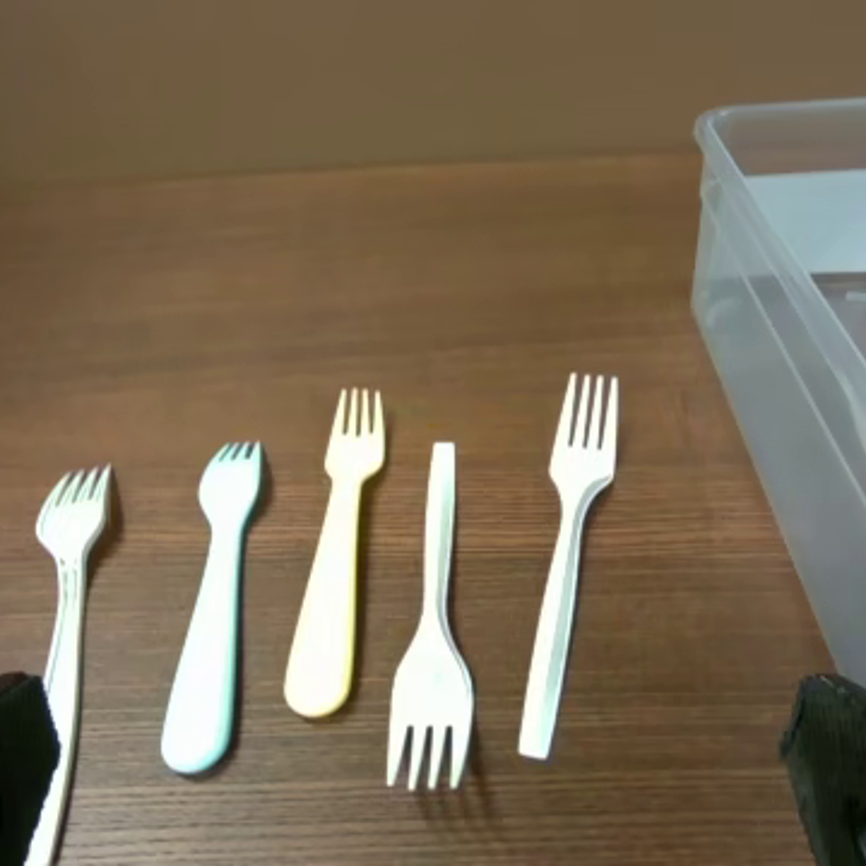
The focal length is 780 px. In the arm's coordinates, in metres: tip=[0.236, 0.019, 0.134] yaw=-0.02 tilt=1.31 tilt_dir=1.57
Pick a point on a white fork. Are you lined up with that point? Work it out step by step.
White fork: pixel (588, 424)
Going straight down, the gripper lands: below the image
Error right in the image ≈ 0.063 m
Error up in the image ≈ 0.224 m
Image right, in the arm's axes = (cos(yaw), sin(yaw)) = (cos(-0.02), sin(-0.02)) = (1.000, -0.020)
Image up, in the arm's axes = (-sin(yaw), cos(yaw)) = (0.020, 1.000)
Move = error right · image right + error up · image up = 0.063 · (1.000, -0.020) + 0.224 · (0.020, 1.000) = (0.067, 0.223) m
Target = tip + move = (0.236, 0.019) + (0.067, 0.223) = (0.303, 0.242) m
Length of the move = √(0.067² + 0.223²) = 0.233 m
Lined up (within 0.02 m)? 0.233 ≥ 0.02, so no
